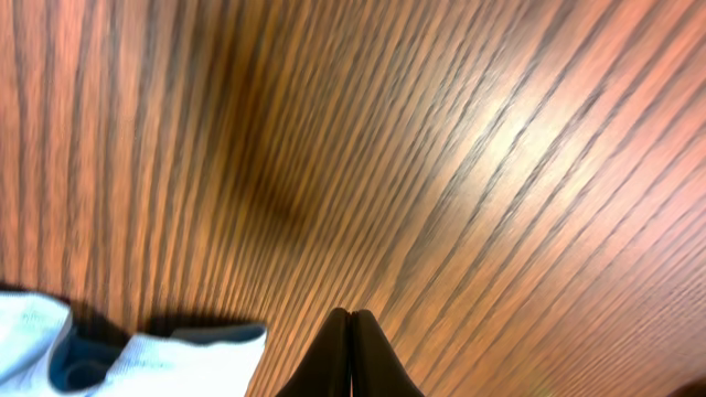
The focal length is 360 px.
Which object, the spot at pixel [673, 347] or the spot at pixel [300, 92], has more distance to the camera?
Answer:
The spot at pixel [673, 347].
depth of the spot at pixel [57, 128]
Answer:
9 cm.
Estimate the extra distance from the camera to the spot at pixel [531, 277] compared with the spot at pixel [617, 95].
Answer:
3 cm.
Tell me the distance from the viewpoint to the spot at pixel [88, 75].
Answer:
9 cm.
